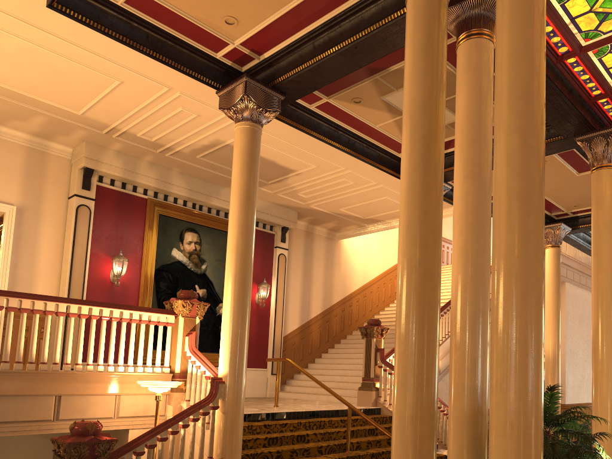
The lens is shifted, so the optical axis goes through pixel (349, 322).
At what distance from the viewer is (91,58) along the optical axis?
23.1 feet

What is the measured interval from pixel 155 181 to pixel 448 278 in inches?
411

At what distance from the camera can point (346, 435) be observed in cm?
818

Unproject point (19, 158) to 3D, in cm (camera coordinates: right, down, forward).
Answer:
(-594, -295, 937)

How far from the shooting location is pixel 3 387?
5.77 metres

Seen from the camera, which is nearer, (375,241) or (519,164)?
(519,164)

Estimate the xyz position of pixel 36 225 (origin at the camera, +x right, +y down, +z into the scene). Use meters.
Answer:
(-5.72, -1.77, 9.54)

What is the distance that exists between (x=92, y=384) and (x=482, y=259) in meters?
4.91

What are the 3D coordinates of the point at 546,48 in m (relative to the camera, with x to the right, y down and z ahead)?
(2.36, -3.31, 6.27)

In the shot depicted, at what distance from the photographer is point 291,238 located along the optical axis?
556 inches

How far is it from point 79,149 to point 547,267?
10456 millimetres

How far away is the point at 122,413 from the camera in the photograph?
677 cm

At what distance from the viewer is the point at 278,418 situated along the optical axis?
8361 millimetres

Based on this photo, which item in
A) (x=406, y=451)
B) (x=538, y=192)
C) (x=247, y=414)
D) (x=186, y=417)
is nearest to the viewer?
(x=538, y=192)

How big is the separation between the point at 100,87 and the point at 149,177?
2.83m

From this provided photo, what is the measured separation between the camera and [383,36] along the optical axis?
5.76 meters

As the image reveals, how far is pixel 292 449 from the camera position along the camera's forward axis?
740cm

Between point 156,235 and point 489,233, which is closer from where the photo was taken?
point 489,233

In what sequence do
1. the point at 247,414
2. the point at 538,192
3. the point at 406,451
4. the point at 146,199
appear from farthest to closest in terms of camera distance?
the point at 146,199 → the point at 247,414 → the point at 406,451 → the point at 538,192

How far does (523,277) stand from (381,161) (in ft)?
21.6

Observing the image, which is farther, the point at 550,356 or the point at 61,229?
the point at 550,356

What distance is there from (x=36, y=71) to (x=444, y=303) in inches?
446

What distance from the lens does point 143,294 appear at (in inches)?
420
